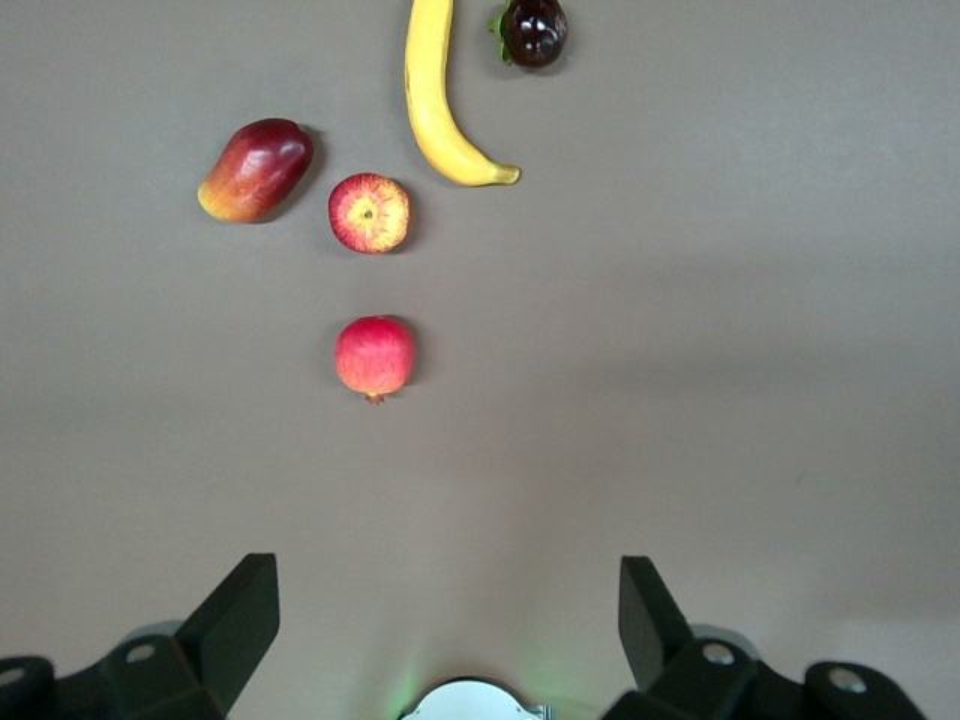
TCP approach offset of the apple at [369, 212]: 37.5 centimeters
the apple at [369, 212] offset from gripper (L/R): left: 9.4 centimeters
